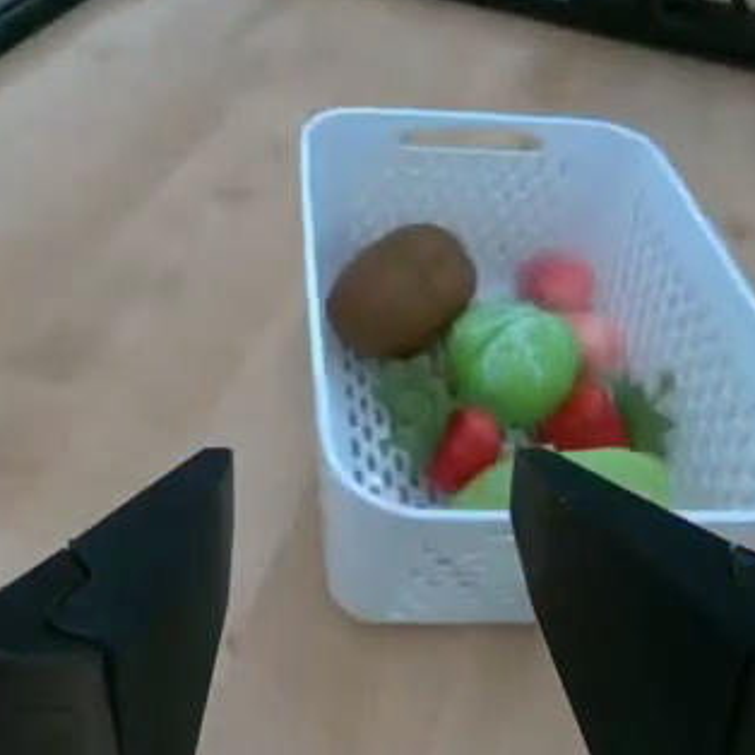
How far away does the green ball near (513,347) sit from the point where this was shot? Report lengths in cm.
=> Its depth is about 29.1 cm.
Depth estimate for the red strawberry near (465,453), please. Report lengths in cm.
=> 27.6 cm from the camera.
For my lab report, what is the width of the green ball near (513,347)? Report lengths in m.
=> Best guess: 0.048 m.
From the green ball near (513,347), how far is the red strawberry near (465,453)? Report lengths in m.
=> About 0.046 m.
